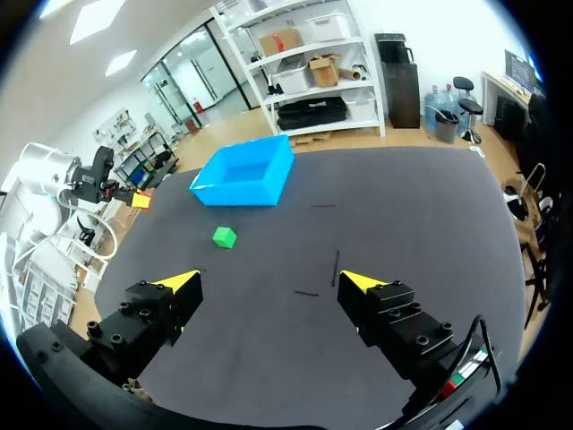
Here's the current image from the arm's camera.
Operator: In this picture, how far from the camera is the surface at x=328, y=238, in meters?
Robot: 0.299
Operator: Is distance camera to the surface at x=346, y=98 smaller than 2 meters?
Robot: Yes.
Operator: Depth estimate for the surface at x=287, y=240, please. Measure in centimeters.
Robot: 32.7
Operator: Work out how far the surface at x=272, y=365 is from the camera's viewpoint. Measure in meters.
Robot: 0.194
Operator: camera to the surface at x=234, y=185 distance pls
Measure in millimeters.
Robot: 372
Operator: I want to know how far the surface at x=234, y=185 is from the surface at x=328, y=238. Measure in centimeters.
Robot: 20.6
